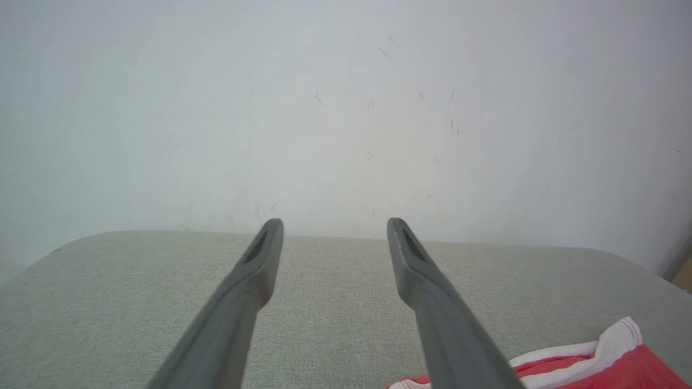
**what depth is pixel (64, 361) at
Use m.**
0.217 m

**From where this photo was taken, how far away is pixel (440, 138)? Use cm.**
56.7 cm

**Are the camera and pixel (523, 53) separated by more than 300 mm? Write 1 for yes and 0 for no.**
1

